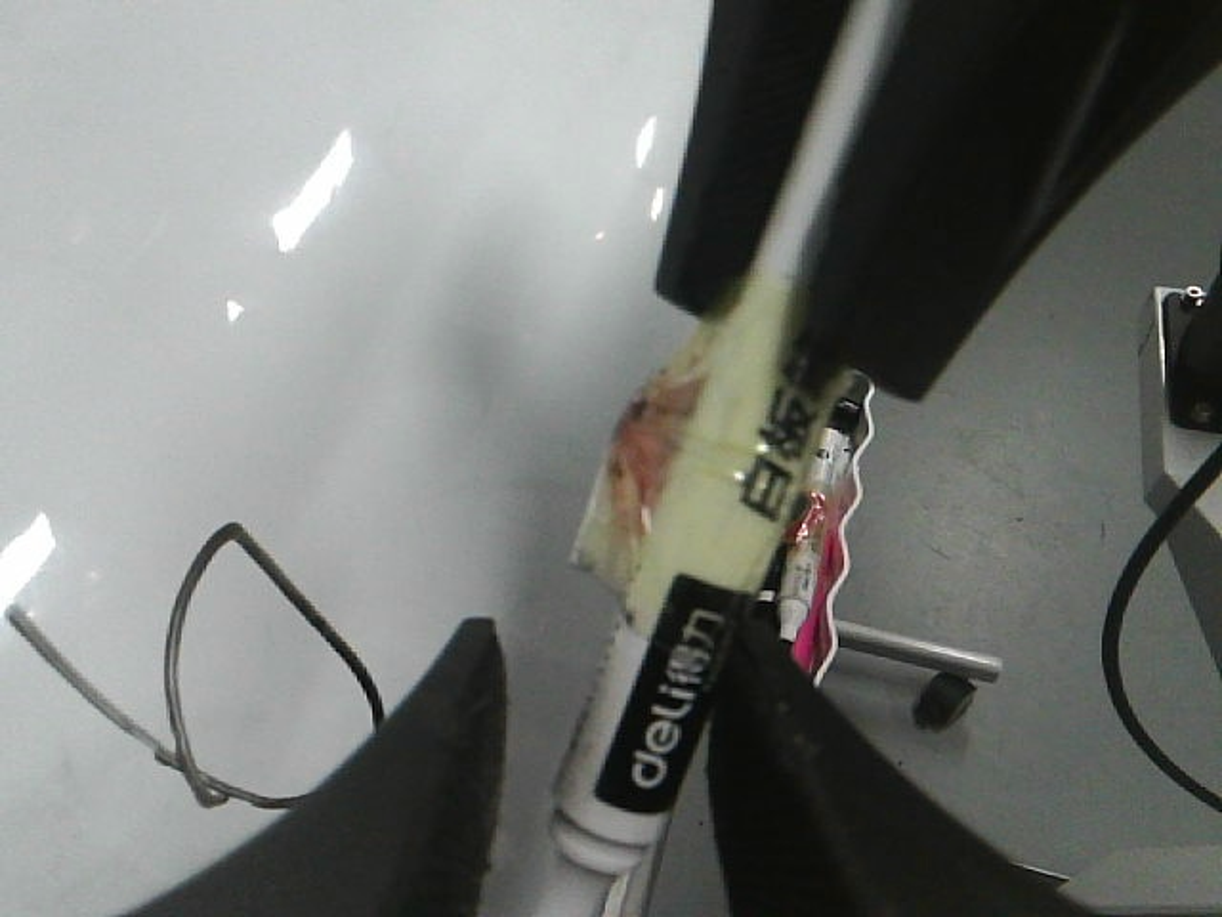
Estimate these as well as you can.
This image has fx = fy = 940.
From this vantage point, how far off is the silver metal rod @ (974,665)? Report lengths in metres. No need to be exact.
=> 1.13m
